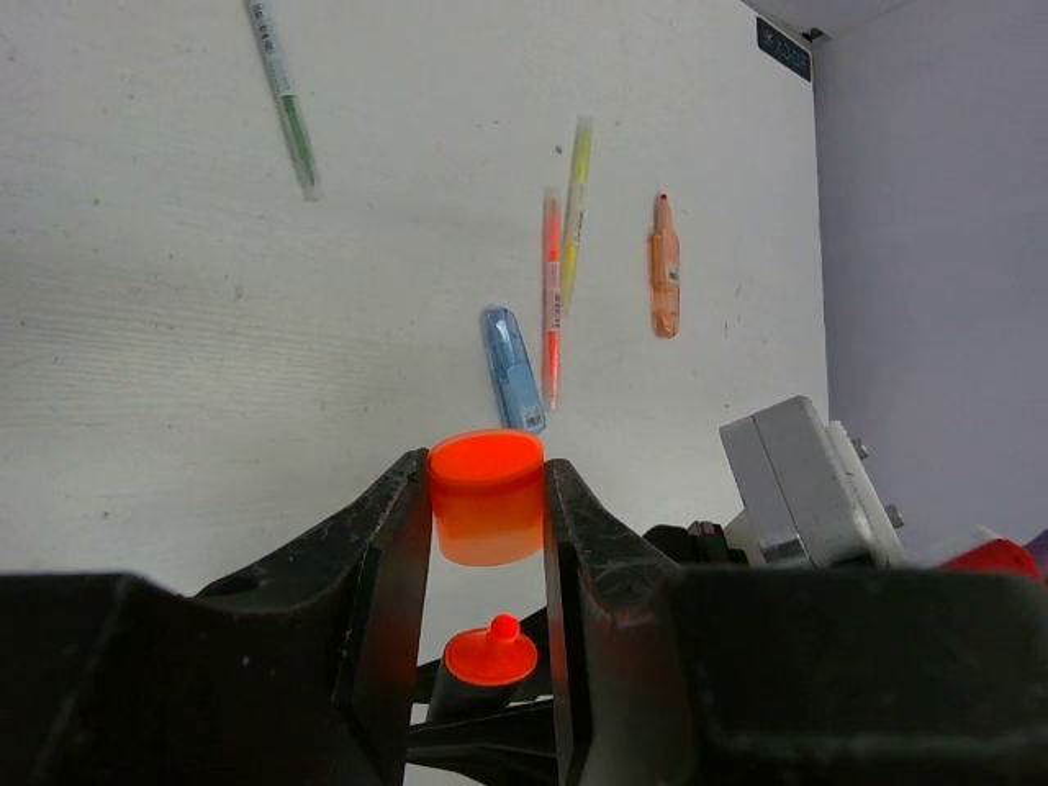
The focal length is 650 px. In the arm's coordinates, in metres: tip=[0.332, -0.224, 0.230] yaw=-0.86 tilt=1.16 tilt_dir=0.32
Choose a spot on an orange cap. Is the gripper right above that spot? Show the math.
Orange cap: at (487, 521)
Spot straight below the gripper: (488, 471)
Error right in the picture ≈ -0.006 m
Error up in the picture ≈ -0.011 m
Picture right, in the arm's axes = (cos(yaw), sin(yaw)) = (cos(-0.86), sin(-0.86)) = (0.652, -0.758)
Picture up, in the arm's axes = (-sin(yaw), cos(yaw)) = (0.758, 0.652)
Move = error right * picture right + error up * picture up = -0.006 * (0.652, -0.758) + (-0.011) * (0.758, 0.652) = (-0.012, -0.003) m
Target = tip + move = (0.332, -0.224) + (-0.012, -0.003) = (0.320, -0.227) m
Distance to move = sqrt((-0.012)^2 + (-0.003)^2) = 0.012 m
Lined up (within 0.02 m)? 0.012 < 0.02, so yes
